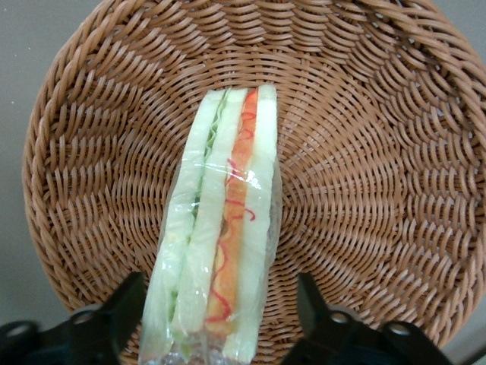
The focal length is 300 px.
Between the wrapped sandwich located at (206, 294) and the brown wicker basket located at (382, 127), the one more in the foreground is the wrapped sandwich.
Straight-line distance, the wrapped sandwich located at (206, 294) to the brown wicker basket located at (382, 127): 16.2 centimetres.
